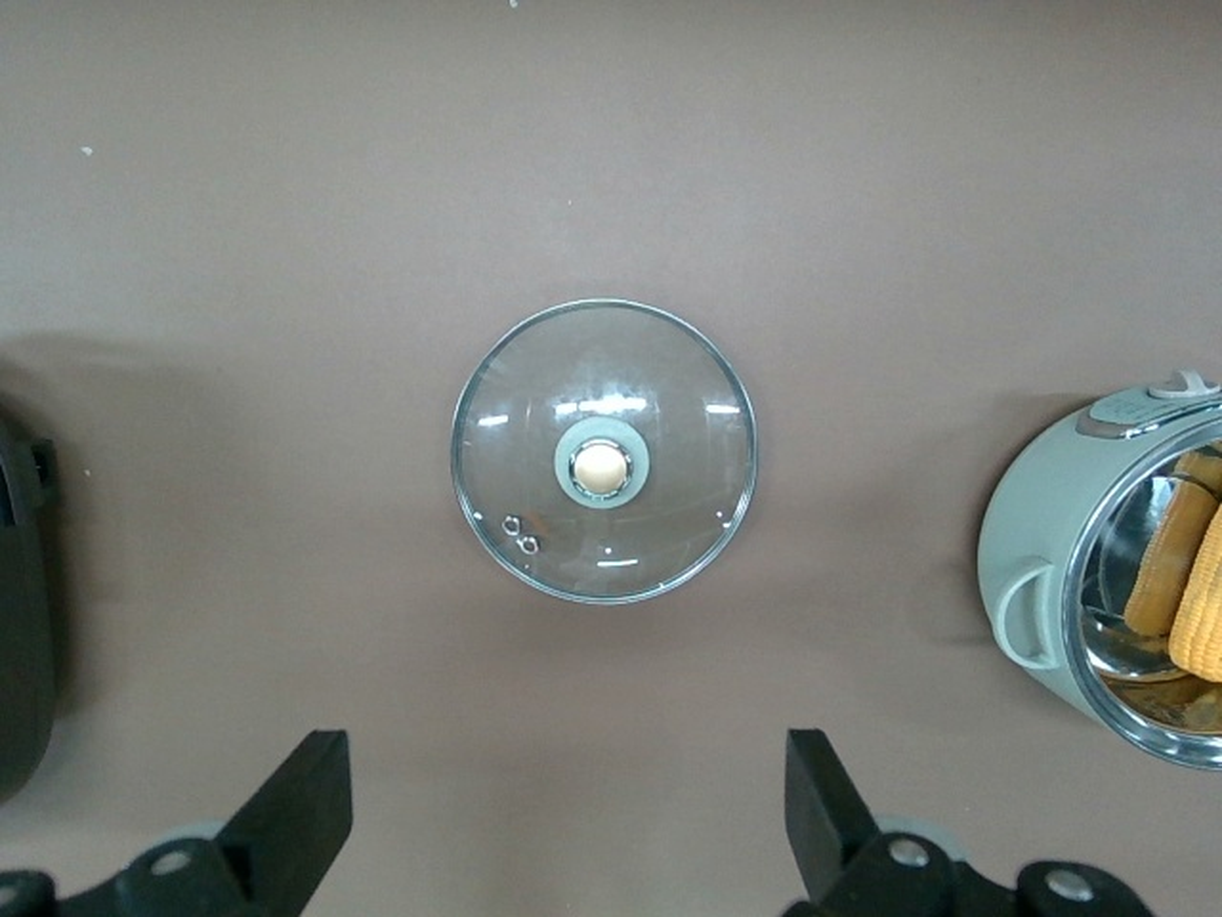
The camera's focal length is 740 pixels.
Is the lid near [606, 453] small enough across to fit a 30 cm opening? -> Yes.
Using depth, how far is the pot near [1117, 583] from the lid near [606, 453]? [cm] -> 36.8 cm.
